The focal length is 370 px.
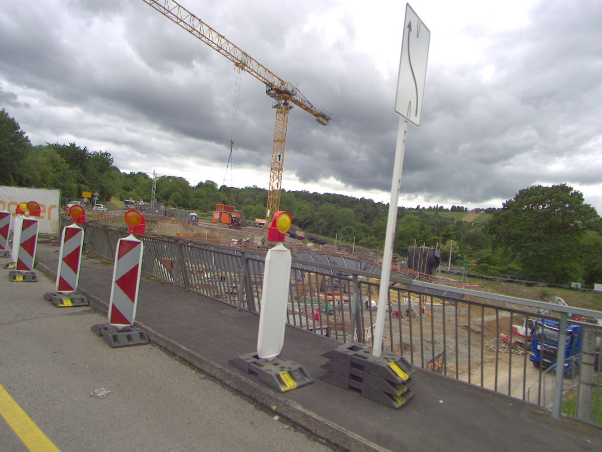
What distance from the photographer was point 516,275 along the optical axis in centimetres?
7916

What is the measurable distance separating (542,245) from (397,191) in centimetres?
8139

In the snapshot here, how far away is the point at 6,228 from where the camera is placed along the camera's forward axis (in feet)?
34.3

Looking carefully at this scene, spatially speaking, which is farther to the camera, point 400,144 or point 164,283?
point 164,283

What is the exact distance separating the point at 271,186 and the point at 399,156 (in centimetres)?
6454

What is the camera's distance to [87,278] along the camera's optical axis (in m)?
7.27

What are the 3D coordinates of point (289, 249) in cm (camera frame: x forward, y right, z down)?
(370, -11, 23)

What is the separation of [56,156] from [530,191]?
308ft

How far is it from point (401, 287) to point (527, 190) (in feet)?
292

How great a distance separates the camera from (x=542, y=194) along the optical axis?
75.3 metres

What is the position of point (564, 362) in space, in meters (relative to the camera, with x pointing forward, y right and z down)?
(25.43, 18.21, 9.06)

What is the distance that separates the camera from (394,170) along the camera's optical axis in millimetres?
3300

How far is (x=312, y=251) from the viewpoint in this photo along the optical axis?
69713 mm

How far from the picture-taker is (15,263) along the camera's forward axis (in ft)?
28.3

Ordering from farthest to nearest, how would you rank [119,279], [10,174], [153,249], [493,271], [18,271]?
[493,271] → [10,174] → [18,271] → [153,249] → [119,279]

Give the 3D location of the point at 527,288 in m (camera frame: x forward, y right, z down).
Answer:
(62.62, 38.30, 10.15)

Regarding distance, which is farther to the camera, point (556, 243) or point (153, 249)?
point (556, 243)

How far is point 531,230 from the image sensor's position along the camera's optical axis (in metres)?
72.0

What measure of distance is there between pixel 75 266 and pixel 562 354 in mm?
30150

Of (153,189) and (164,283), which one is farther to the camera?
(153,189)

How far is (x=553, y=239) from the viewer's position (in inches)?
2814

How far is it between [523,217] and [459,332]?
50.1 m

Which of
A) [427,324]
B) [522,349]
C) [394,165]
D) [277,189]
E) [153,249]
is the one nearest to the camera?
[394,165]
